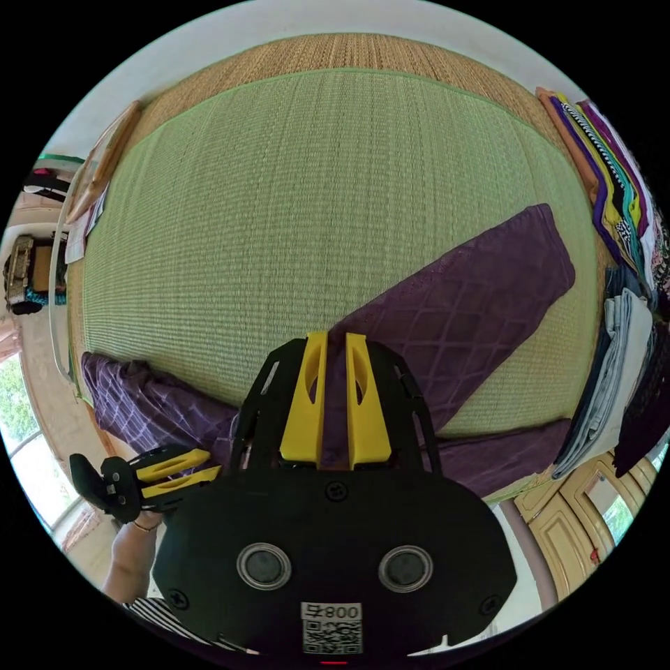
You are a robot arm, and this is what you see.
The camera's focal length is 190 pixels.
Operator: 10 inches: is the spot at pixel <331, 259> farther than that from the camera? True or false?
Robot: false
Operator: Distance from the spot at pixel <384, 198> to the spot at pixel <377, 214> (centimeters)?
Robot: The distance is about 2.3 centimeters.
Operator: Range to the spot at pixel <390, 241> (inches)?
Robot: Roughly 7.0 inches from the viewpoint.
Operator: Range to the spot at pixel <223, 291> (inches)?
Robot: The camera is 7.9 inches from the spot at pixel <223, 291>.
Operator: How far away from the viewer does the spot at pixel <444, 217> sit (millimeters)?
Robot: The depth is 166 millimeters.
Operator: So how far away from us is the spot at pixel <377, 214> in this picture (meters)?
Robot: Approximately 0.174 meters.
